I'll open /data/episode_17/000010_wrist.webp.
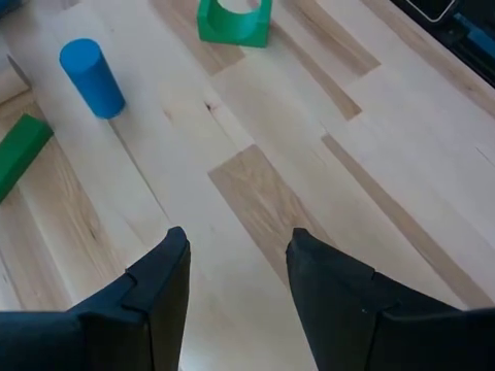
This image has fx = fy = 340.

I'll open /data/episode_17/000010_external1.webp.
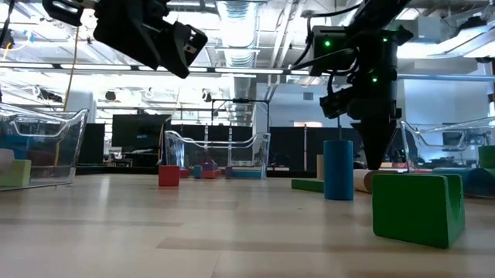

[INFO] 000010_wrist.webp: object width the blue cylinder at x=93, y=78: 3 cm
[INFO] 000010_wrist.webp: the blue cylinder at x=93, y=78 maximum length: 6 cm
